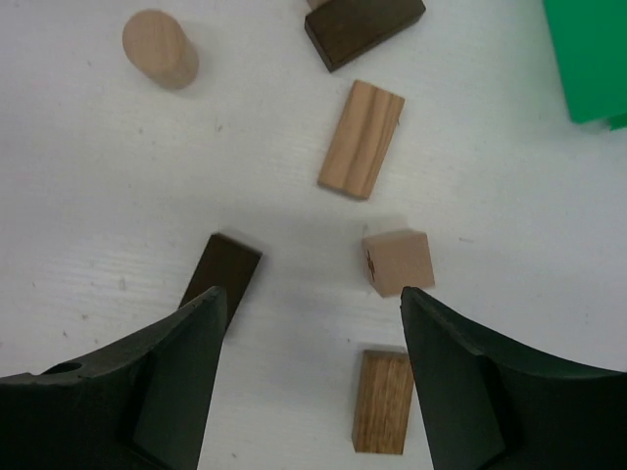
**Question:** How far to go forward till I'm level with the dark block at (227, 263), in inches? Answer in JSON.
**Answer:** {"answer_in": 1.7}

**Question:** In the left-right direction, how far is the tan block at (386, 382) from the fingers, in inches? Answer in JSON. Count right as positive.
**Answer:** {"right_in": 1.5}

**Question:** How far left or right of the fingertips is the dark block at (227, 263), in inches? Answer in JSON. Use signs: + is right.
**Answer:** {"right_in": -1.9}

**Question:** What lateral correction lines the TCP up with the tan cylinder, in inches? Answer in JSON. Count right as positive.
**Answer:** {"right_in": -3.0}

